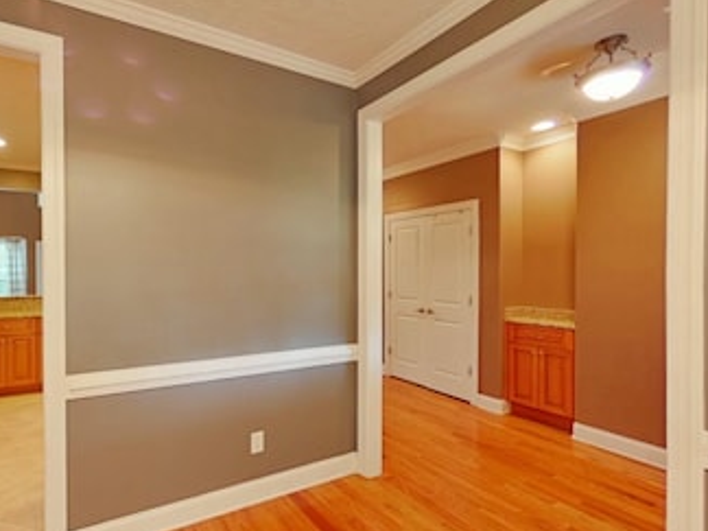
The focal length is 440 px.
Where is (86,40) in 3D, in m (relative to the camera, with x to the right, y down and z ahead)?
(-1.28, -1.06, 1.92)

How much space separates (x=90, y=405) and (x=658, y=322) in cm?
368

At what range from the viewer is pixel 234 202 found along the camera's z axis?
2.40 metres

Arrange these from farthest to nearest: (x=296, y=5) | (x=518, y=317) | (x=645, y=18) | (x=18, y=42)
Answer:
1. (x=518, y=317)
2. (x=645, y=18)
3. (x=296, y=5)
4. (x=18, y=42)

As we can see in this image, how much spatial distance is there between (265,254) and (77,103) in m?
1.21

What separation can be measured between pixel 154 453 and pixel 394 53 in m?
2.57

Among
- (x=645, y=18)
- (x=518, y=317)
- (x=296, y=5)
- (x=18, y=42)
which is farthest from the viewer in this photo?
(x=518, y=317)

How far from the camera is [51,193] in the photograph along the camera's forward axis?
1806mm

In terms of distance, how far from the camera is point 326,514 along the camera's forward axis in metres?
2.40

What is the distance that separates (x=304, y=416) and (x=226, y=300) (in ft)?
2.97

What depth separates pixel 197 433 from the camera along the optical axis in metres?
2.25

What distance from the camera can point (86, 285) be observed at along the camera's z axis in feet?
6.27

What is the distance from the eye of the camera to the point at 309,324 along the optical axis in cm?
272

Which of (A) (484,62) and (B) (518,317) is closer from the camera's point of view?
(A) (484,62)

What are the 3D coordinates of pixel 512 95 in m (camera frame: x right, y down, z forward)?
(1.11, -1.25, 3.47)

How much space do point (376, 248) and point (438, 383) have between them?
8.65 feet

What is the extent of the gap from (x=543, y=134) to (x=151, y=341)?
3977mm

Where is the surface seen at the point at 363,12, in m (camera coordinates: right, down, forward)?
(0.01, -1.25, 2.22)

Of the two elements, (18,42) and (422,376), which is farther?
(422,376)

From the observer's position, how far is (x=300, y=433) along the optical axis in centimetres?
267

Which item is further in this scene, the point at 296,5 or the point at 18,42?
the point at 296,5

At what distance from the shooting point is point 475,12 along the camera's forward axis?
2.17 meters

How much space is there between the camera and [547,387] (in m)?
4.12
